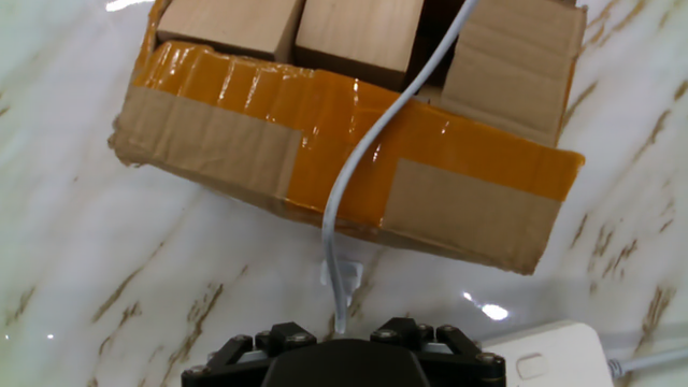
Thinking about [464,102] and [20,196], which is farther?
[20,196]

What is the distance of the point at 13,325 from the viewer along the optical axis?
0.343 metres

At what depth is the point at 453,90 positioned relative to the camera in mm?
220

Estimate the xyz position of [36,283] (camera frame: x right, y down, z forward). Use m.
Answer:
(-0.223, 0.059, 0.348)

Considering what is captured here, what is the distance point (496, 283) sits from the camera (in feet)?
1.156

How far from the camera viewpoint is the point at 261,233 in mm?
356

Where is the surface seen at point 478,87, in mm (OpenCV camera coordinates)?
(60, -51, 222)

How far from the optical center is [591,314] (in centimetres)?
34.9

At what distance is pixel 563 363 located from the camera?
0.315 metres

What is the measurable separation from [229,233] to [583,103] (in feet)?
0.938

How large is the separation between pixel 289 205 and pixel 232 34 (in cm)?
8.8

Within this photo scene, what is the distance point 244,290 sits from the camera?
34.9cm

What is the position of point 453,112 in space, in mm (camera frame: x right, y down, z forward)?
(47, -39, 217)

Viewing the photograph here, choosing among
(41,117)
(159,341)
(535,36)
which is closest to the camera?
(535,36)

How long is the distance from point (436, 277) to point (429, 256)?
0.016 meters

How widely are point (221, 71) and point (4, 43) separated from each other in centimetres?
26.5

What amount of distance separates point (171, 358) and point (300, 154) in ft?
0.674

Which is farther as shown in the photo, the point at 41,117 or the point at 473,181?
the point at 41,117

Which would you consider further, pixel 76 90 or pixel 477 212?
pixel 76 90

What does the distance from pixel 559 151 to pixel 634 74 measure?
23.0 cm

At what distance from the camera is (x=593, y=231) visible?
35.9 centimetres

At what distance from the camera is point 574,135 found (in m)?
0.371

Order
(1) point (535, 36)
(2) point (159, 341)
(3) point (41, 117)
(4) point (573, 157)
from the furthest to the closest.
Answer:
(3) point (41, 117) → (2) point (159, 341) → (1) point (535, 36) → (4) point (573, 157)
